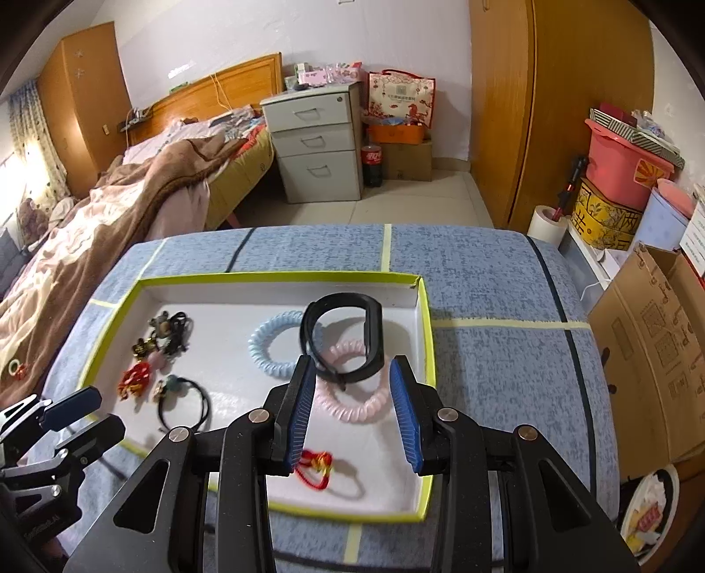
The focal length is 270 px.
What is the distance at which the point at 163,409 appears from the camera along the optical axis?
15.8 cm

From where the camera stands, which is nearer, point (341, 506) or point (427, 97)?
point (341, 506)

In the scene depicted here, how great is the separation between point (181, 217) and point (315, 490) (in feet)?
2.503

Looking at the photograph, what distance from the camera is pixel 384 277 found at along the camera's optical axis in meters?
0.184

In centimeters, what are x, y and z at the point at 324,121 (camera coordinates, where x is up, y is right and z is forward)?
(73.8, -11.2, 97.1)

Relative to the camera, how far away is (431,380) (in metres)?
0.132

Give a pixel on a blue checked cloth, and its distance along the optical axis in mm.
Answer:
(494, 309), 189 mm

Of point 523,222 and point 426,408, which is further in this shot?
point 523,222

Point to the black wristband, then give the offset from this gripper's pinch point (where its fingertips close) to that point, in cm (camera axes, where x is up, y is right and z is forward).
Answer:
[342,340], offset (0.6, -0.7, 5.8)

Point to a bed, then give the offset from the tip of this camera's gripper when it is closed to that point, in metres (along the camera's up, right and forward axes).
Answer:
[132,190], offset (0.495, -0.941, 0.692)

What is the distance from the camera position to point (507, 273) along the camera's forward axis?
0.210 metres

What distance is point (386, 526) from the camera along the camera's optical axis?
10.6cm

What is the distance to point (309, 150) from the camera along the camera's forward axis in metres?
1.095

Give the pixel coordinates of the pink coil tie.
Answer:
(353, 397)

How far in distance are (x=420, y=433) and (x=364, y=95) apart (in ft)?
4.932

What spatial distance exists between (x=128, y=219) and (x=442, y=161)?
1.589m

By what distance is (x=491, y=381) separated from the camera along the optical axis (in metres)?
0.153

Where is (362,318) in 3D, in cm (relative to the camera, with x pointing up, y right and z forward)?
(-1.6, 0.9, 19.8)

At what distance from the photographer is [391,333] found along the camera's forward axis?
0.615ft

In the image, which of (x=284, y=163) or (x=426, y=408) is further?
(x=284, y=163)

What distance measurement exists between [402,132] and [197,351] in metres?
1.370
